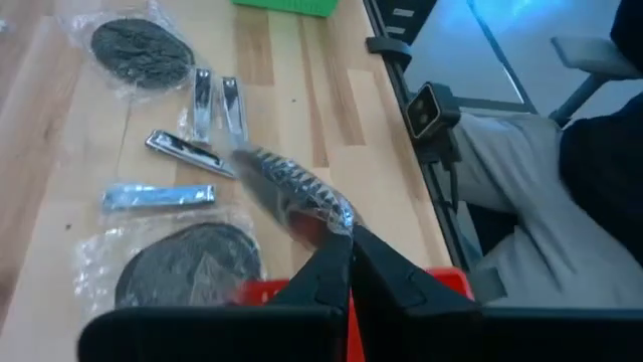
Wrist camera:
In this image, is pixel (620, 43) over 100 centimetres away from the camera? No
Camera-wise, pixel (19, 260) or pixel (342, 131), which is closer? Pixel (19, 260)
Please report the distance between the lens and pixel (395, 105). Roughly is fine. 38 centimetres
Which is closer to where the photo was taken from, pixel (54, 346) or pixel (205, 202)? Pixel (54, 346)
